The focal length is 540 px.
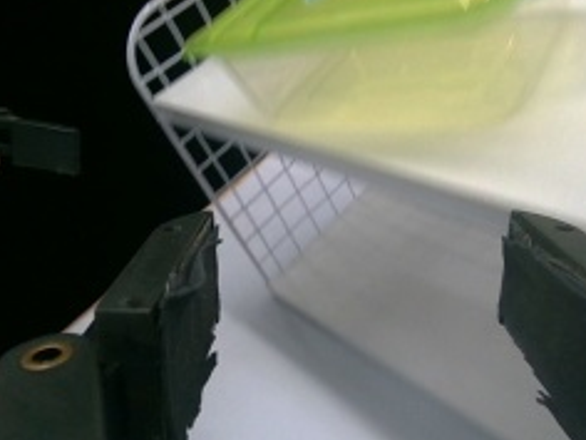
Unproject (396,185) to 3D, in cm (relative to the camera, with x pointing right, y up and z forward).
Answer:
(4.0, 1.3, 20.8)

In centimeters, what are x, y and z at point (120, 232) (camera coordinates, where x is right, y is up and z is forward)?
(-38.8, -2.8, 123.4)

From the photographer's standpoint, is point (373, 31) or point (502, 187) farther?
point (373, 31)

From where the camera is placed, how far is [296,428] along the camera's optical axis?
0.375m

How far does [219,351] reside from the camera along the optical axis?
0.460 metres

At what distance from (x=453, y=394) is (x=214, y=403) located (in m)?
0.184

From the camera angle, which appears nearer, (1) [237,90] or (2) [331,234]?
(1) [237,90]

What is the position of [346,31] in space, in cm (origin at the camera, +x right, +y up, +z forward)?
(2.1, 7.4, 21.0)

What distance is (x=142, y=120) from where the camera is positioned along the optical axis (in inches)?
46.76

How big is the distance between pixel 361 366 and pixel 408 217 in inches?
5.89

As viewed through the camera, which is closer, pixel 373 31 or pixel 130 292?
pixel 130 292

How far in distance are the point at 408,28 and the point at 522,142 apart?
5.9cm

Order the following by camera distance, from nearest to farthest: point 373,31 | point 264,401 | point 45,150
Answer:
point 373,31, point 45,150, point 264,401

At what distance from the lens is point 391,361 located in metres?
0.380

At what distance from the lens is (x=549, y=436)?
11.81 inches

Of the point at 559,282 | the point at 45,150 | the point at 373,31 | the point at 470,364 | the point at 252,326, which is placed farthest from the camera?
the point at 252,326

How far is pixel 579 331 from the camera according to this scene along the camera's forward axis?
2.98 inches

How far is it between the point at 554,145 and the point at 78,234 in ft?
3.770

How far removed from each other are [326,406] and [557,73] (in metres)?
0.267

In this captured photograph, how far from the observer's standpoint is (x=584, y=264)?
0.258 feet

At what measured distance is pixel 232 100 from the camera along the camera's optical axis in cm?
31.6

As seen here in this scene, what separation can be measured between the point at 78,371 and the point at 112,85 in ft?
3.845

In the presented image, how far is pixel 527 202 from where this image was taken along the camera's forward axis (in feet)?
0.537
